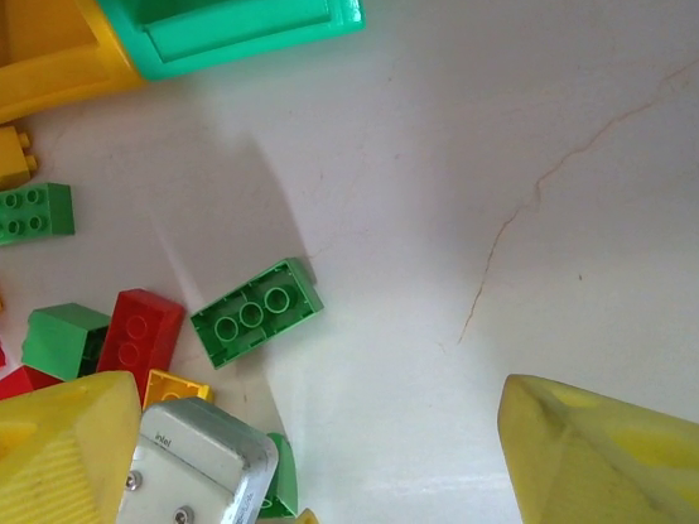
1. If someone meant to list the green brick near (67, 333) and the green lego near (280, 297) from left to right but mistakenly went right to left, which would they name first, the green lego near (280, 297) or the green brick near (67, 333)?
The green lego
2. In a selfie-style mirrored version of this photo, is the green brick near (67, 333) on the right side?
Yes
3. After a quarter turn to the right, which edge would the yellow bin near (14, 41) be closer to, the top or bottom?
Top
